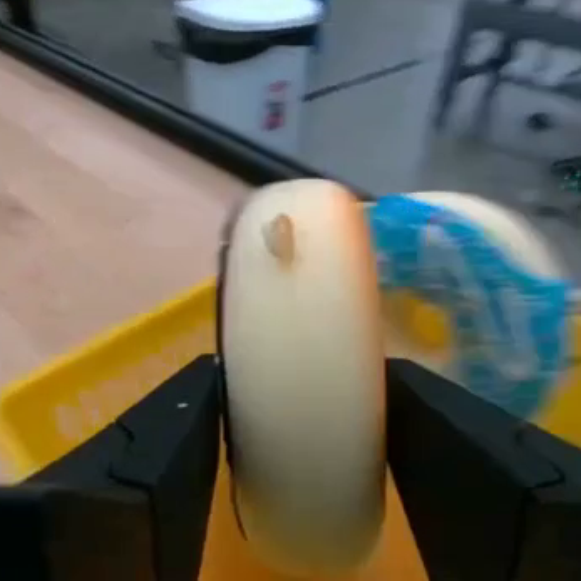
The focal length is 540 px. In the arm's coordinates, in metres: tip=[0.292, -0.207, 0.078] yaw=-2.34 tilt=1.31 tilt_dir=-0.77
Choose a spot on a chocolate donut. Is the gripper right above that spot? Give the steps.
Chocolate donut: pixel (302, 364)
Where the gripper would land: (298, 375)
Offset right in the image: about -0.002 m
Offset up in the image: about -0.016 m (measured parallel to the ground, though from here the point appears above the landing spot)
Image right, in the arm's axes = (cos(yaw), sin(yaw)) = (cos(-2.34), sin(-2.34)) = (-0.696, -0.718)
Image up, in the arm's axes = (-sin(yaw), cos(yaw)) = (0.718, -0.696)
Move = offset right * image right + offset up * image up = -0.002 * (-0.696, -0.718) + (-0.016) * (0.718, -0.696) = (-0.010, 0.013) m
New position = tip + move = (0.292, -0.207) + (-0.010, 0.013) = (0.282, -0.194) m
Distance to move = sqrt((-0.010)^2 + 0.013^2) = 0.016 m
Lined up (within 0.02 m)? 0.016 < 0.02, so yes
